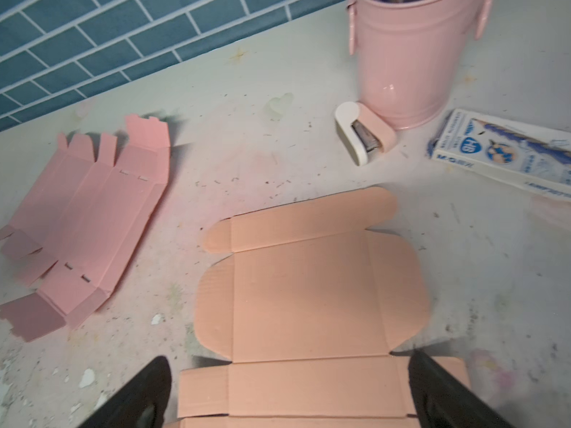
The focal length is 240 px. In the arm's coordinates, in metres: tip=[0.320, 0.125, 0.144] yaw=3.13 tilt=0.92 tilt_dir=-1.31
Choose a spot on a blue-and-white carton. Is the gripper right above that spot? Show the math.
Blue-and-white carton: at (565, 166)
Going straight down, the gripper lands at: (334, 351)
Error right in the image ≈ 0.194 m
Error up in the image ≈ 0.125 m
Image right, in the arm's axes = (cos(yaw), sin(yaw)) = (cos(3.13), sin(3.13)) = (-1.000, 0.012)
Image up, in the arm's axes = (-sin(yaw), cos(yaw)) = (-0.012, -1.000)
Move = error right · image right + error up · image up = 0.194 · (-1.000, 0.012) + 0.125 · (-0.012, -1.000) = (-0.196, -0.123) m
Goal = tip + move = (0.320, 0.125) + (-0.196, -0.123) = (0.124, 0.002) m
Length of the move = √((-0.196)² + (-0.123)²) = 0.231 m
Lined up (within 0.02 m)? 0.231 ≥ 0.02, so no
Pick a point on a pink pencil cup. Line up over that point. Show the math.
Pink pencil cup: at (409, 39)
Going straight down, the gripper lands at: (334, 351)
Error right in the image ≈ 0.085 m
Error up in the image ≈ 0.195 m
Image right, in the arm's axes = (cos(yaw), sin(yaw)) = (cos(3.13), sin(3.13)) = (-1.000, 0.012)
Image up, in the arm's axes = (-sin(yaw), cos(yaw)) = (-0.012, -1.000)
Move = error right · image right + error up · image up = 0.085 · (-1.000, 0.012) + 0.195 · (-0.012, -1.000) = (-0.087, -0.194) m
Goal = tip + move = (0.320, 0.125) + (-0.087, -0.194) = (0.233, -0.069) m
Length of the move = √((-0.087)² + (-0.194)²) = 0.213 m
Lined up already (within 0.02 m)? 0.213 ≥ 0.02, so no
